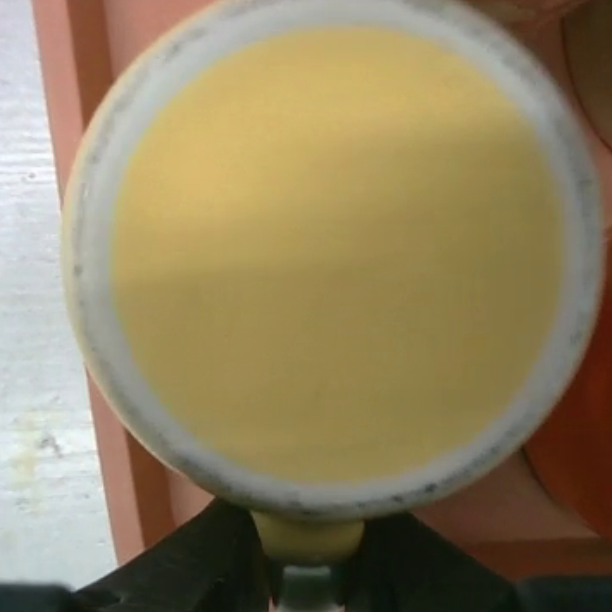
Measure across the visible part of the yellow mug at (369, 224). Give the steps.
Physical size ≈ 6.6 cm
Opposite edges: (104, 394), (562, 102)
Size in pixels = sqrt((562 - 104)^2 + (394 - 102)^2) = 543 px
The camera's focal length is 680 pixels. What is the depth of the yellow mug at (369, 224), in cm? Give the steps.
Depth = focal length * physical size / size in pixels = 680 * 6.6 / 543 = 8.3 cm
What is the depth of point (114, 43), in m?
0.16
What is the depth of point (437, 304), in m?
0.08
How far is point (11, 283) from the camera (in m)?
0.18
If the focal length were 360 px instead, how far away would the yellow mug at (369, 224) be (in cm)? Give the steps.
Depth = focal length * physical size / size in pixels = 360 * 6.6 / 543 = 4.4 cm
